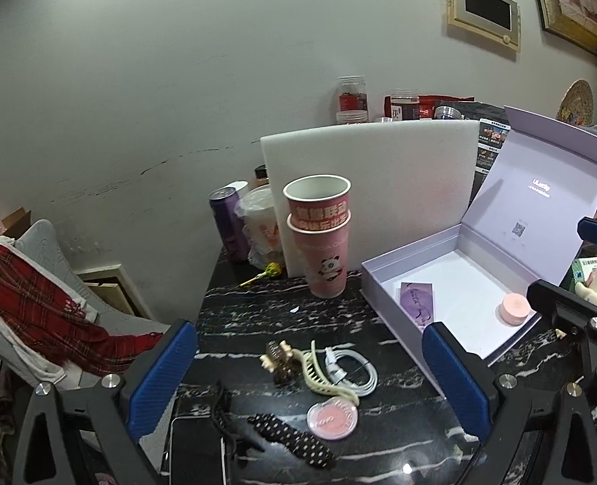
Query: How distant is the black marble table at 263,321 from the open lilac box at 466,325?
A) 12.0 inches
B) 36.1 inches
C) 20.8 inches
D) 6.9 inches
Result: A
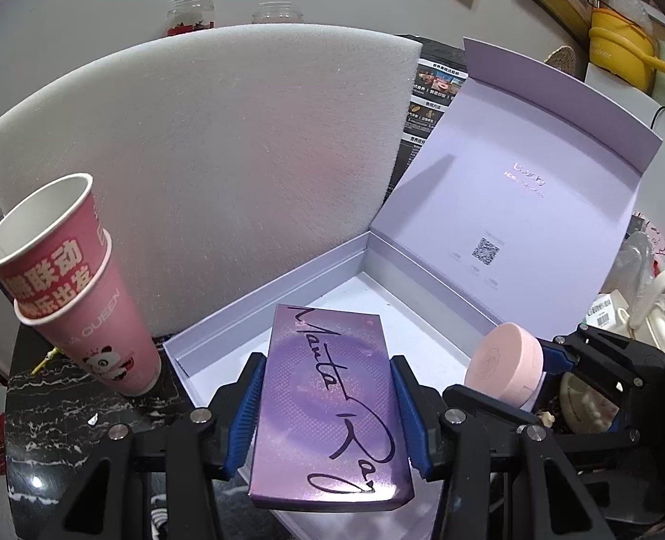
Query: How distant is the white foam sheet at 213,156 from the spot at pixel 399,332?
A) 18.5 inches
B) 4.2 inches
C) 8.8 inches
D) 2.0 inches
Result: C
